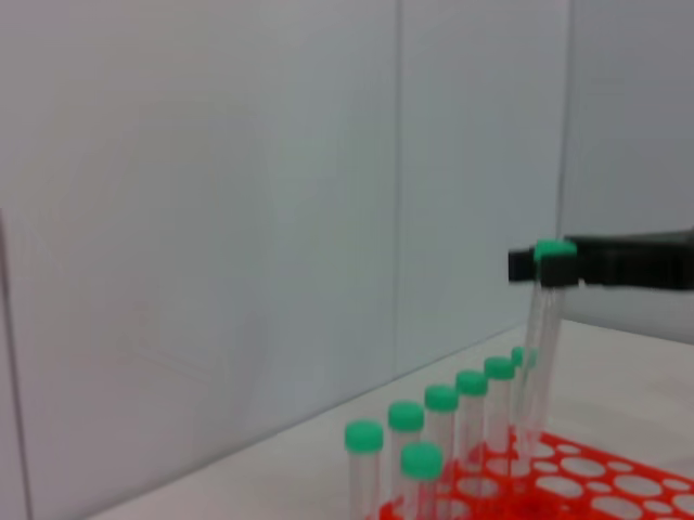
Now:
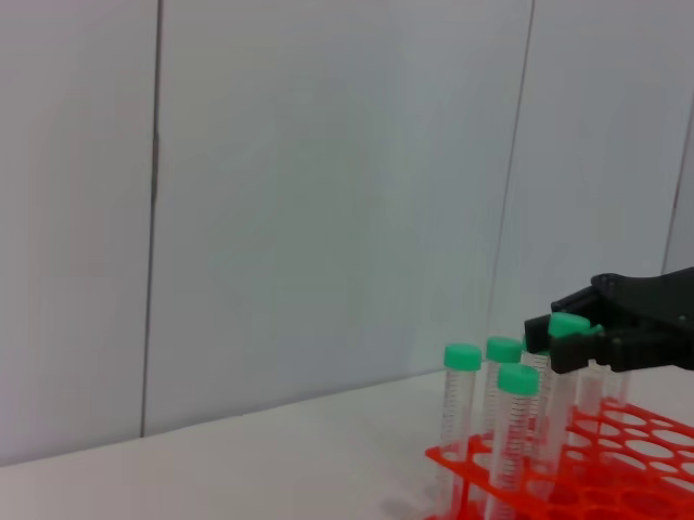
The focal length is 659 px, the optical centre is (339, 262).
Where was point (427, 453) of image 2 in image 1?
out of view
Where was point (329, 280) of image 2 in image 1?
[223, 333]
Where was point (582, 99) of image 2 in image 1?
[463, 104]
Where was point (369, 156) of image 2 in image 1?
[250, 198]
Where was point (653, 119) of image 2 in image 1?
[533, 112]
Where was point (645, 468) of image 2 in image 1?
[557, 513]
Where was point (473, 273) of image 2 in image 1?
[375, 295]
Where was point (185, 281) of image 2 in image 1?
[58, 369]
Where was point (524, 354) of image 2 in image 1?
[427, 413]
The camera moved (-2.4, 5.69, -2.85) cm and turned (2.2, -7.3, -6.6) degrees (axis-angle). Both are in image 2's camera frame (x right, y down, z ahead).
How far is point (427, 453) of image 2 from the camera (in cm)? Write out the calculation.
Match in image 1: out of view, so can't triangulate
Depth by eye ≈ 38.9 cm
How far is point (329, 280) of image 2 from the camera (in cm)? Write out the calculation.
Match in image 1: (223, 333)
Lens distortion: small
Corrected for the turn = (223, 333) rotated by (-2.2, 7.3, 6.6) degrees = (299, 349)
Parallax in y = 349 - 280 = 69 px
Pixels from centre = 349 - 262 = 87 px
Depth = (focal length × move down - pixels from centre × move ahead) / parallax = (659 × 5.69 - 87 × (-2.85)) / 69 = (3749.71 - (-247.95)) / 69 = 3997.66 / 69 = 57.9 cm
